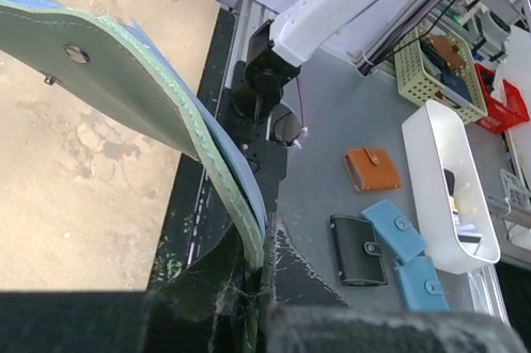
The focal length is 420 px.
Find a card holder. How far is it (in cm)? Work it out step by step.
Location: (357, 245)
Edge pixels: (352, 216), (364, 285)
Apparent span = √((364 − 352)² + (285 − 216)²) = 70 px
True span ≈ 10.4 cm
Distance from the camera = focal length × true span ÷ apparent span = 420 × 10.4 ÷ 70 = 62.4 cm
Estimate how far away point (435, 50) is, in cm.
102.1
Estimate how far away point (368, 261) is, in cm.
61.2
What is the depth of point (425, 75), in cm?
87.6
